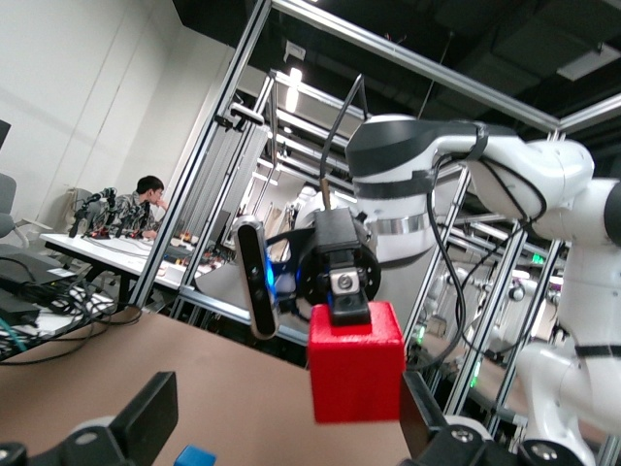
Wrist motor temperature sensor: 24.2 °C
Compared with the spot at 522,225, is the spot at 114,388 closer to the camera? Answer yes or no.
No
Okay, the red block located at 355,361 versus the spot at 580,232: which one's closer to the camera?
The red block located at 355,361
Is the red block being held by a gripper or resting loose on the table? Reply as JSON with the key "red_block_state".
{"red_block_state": "held by a gripper"}
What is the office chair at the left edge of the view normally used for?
It is normally used for sitting on, such as when working at a desk.
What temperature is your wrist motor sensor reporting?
My wrist motor temperature sensor reads 24.2 °C.
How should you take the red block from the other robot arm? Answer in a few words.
Grip its sides firmly before the other arm releases.
